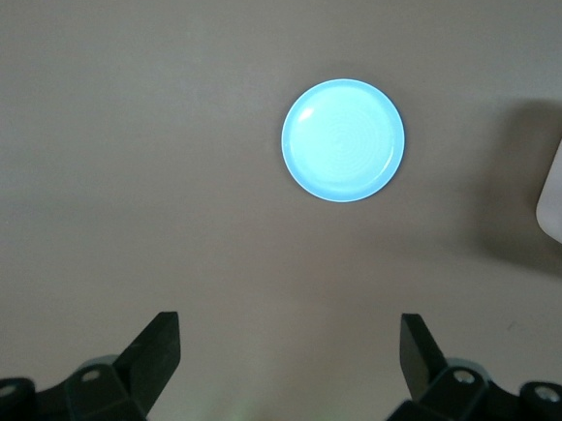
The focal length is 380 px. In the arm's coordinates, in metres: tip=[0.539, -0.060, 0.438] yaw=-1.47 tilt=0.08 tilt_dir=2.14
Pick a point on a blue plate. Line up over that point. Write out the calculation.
Blue plate: pixel (343, 135)
Going straight down, the gripper lands at: (327, 197)
Offset right in the image ≈ 0.027 m
Offset up in the image ≈ 0.097 m
Image right, in the arm's axes = (cos(yaw), sin(yaw)) = (cos(-1.47), sin(-1.47)) = (0.101, -0.995)
Image up, in the arm's axes = (-sin(yaw), cos(yaw)) = (0.995, 0.101)
Move = offset right × image right + offset up × image up = 0.027 × (0.101, -0.995) + 0.097 × (0.995, 0.101) = (0.099, -0.017) m
Goal = tip + move = (0.539, -0.060) + (0.099, -0.017) = (0.638, -0.077) m
Length of the move = √(0.099² + (-0.017)²) = 0.100 m
Lined up before the move (within 0.02 m)? 0.100 ≥ 0.02, so no
